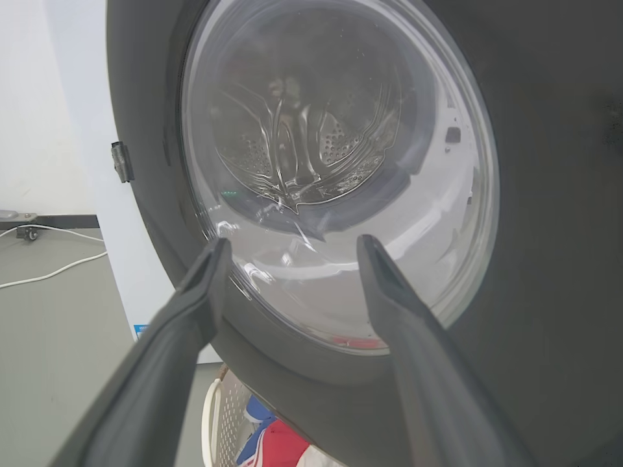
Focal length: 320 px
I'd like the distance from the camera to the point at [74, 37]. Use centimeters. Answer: Roughly 32.0 centimeters.
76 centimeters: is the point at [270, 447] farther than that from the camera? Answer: no
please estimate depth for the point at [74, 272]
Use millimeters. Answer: 873 millimeters, roughly.
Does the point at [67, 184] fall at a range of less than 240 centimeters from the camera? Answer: yes
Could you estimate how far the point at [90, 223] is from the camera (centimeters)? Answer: The camera is 105.1 centimeters from the point at [90, 223].
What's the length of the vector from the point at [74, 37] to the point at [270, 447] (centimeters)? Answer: Around 54.5 centimeters.
